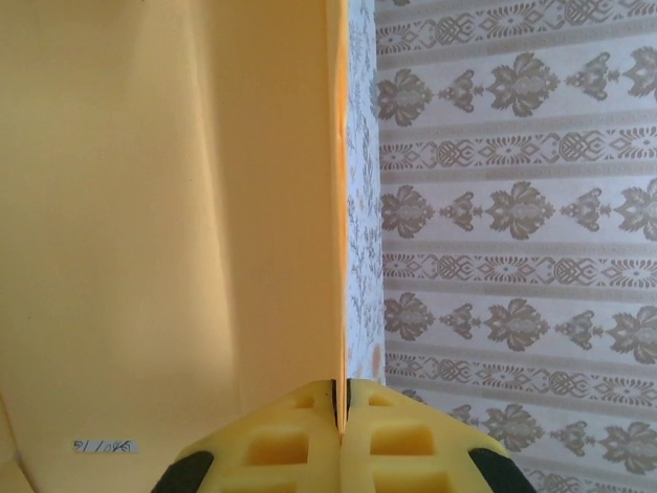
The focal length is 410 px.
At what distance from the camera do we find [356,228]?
417mm

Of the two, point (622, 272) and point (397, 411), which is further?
point (622, 272)

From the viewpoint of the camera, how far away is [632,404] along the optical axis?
46.6 centimetres

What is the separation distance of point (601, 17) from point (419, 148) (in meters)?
0.225

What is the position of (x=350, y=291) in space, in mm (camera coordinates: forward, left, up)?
(403, -22, -44)

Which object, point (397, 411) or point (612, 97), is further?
point (612, 97)

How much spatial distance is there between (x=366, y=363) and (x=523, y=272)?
219 millimetres

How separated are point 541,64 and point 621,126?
108mm

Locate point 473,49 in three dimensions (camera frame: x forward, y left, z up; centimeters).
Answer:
(46.6, -16.7, 22.7)

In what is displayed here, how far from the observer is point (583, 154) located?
443 mm

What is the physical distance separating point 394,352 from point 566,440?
0.236 metres

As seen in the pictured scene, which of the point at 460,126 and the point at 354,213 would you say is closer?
the point at 354,213

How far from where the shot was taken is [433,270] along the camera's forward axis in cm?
52.8

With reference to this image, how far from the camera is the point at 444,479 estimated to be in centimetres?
5.7

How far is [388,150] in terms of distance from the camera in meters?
0.522

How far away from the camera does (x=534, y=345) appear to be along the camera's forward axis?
0.496 metres

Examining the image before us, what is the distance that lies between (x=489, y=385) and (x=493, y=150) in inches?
11.76

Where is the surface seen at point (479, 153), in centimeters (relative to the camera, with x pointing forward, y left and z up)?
(48.2, -17.9, 11.1)

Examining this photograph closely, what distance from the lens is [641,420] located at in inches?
18.31

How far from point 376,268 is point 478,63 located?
0.265 meters

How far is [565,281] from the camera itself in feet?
1.546
